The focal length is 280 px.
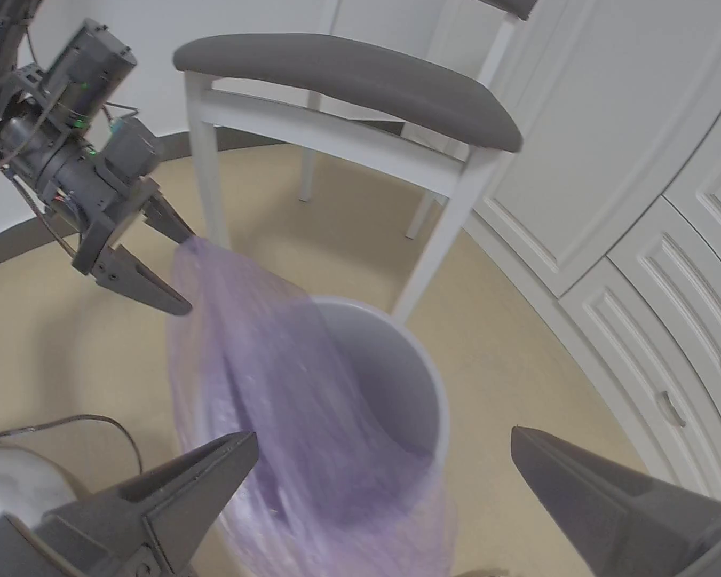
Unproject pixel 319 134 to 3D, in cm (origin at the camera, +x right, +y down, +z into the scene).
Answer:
(-4.4, -15.9, 26.7)

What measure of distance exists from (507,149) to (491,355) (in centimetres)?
49.0

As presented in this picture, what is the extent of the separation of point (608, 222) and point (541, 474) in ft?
2.144

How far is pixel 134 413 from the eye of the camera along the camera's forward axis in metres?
0.362

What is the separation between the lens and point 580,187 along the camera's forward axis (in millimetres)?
495

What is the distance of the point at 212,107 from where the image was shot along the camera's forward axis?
26.9cm

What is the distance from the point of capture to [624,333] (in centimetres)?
47.3

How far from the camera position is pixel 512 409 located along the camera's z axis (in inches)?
19.91

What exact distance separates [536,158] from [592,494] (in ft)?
2.449

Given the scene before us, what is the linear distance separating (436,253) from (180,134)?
97.4 centimetres

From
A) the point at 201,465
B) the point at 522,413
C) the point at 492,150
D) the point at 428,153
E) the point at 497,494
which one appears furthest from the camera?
the point at 522,413

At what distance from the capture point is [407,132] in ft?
3.141

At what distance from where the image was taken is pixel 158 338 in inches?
17.73

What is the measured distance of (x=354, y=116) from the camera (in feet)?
3.441

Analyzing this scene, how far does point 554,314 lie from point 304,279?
0.661m

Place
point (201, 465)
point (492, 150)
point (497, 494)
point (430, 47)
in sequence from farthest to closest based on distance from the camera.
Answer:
point (430, 47) → point (497, 494) → point (492, 150) → point (201, 465)

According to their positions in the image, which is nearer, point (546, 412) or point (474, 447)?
point (474, 447)

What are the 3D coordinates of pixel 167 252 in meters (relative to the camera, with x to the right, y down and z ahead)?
(-0.453, -0.087, 0.580)

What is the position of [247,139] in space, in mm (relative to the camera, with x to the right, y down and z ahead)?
(-426, -553, 930)

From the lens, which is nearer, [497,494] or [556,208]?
[497,494]

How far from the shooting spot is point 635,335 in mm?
450

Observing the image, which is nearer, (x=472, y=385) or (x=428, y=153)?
(x=428, y=153)

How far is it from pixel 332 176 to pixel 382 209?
0.223 meters
